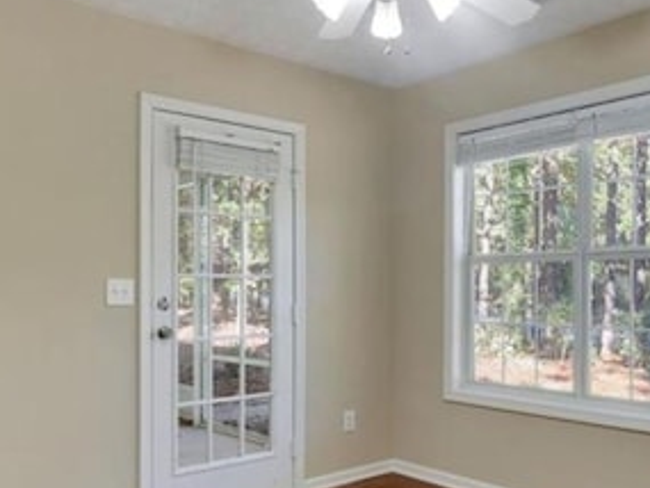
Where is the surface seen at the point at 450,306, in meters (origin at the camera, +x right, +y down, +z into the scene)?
(0.75, 0.38, 4.03)

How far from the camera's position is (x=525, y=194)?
3.77 metres

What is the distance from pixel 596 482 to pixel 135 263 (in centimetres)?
246

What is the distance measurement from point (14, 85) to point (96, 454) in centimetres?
166

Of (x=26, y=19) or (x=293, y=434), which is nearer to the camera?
(x=26, y=19)

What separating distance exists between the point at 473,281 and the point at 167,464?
1939mm

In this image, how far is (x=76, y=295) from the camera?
3.29 meters

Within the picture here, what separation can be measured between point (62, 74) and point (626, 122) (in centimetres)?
259

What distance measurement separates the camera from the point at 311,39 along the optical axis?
3.72 m

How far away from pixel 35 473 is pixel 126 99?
174 cm

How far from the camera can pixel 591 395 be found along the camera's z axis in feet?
10.9

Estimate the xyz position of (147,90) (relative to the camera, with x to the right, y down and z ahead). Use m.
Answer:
(-0.82, -0.72, 3.55)

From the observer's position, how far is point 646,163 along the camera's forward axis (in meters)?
3.19

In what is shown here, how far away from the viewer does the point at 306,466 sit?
13.0 ft

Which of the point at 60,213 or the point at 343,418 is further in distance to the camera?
the point at 343,418

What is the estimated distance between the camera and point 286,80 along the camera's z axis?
4.04m

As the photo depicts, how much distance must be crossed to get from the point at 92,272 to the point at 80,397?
22.5 inches

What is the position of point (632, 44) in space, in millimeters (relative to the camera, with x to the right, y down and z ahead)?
(1463, -941, 3200)

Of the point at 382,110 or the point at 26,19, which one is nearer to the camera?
the point at 26,19

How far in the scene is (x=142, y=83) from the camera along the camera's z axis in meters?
3.54

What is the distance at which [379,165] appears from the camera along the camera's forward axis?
446 cm
